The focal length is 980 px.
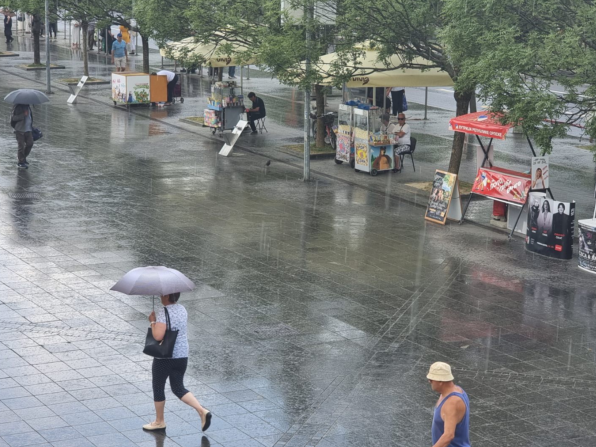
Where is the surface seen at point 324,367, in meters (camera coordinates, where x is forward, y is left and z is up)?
(11.36, -0.30, -1.67)

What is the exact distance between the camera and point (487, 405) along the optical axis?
10438mm

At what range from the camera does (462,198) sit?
2080cm

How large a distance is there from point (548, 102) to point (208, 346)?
7.58 metres

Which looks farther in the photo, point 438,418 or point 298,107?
point 298,107

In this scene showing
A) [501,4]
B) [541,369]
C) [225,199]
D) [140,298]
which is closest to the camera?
[541,369]

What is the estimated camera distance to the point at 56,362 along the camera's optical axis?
36.7 feet

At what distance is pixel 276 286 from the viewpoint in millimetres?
14385

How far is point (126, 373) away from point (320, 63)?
12.4 metres

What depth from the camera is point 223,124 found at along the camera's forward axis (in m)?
28.2

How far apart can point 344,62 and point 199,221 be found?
212 inches

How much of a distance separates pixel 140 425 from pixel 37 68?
3529cm

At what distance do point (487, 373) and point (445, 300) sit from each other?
280 cm

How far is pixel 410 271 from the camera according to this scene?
50.8 ft

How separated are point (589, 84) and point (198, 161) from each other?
433 inches

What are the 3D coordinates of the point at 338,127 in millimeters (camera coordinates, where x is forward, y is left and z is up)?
(24415, -999, 2408)

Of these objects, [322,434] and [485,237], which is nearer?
[322,434]

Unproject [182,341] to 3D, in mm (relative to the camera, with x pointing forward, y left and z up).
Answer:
(9450, 1113, -1137)

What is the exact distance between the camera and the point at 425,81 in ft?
75.9

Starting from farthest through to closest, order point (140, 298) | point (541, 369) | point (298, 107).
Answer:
point (298, 107), point (140, 298), point (541, 369)

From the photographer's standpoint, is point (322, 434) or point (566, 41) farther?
point (566, 41)

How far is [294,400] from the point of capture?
10.4 meters

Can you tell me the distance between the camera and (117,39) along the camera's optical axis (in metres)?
45.7
